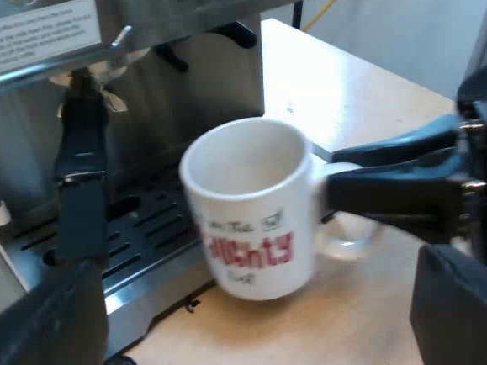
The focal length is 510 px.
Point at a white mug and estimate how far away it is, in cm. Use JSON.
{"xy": [256, 196], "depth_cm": 28.0}
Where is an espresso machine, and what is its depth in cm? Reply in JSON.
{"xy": [173, 23], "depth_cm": 28.9}
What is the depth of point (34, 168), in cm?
38.9
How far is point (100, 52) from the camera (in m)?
0.266
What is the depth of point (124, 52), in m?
0.275
